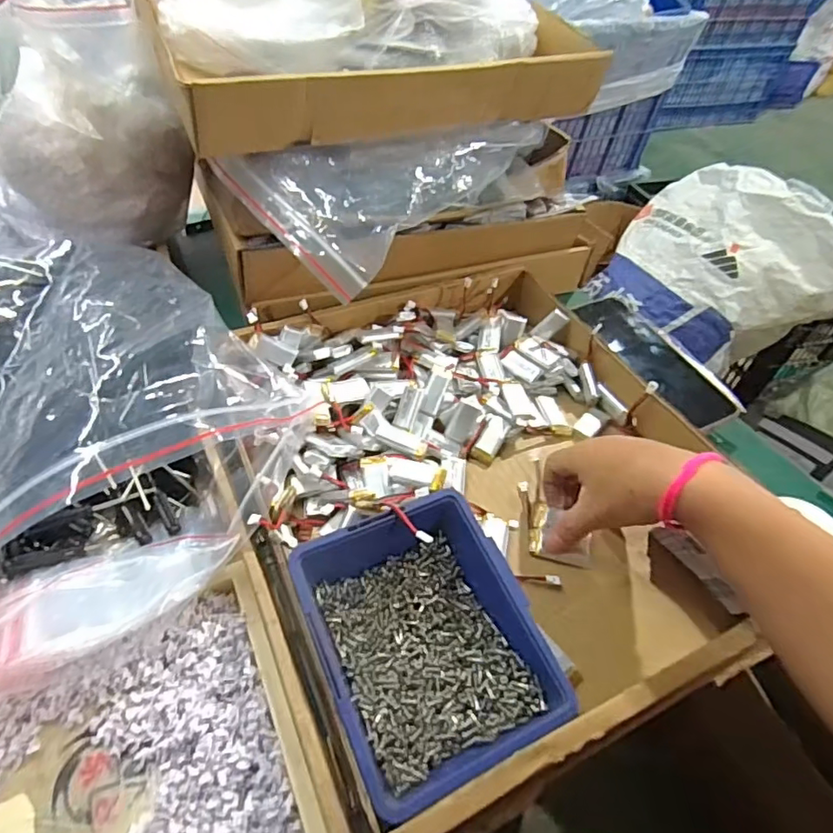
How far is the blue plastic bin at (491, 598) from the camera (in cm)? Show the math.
Opposite edges: (378, 516), (483, 774)
Actual span ≈ 16.3 cm
Span in the image = √((483 − 378)² + (774 − 516)²) = 279 px
Focal length ≈ 560 px
Depth = focal length × actual span ÷ span in the image = 560 × 16.3 ÷ 279 = 32.7 cm
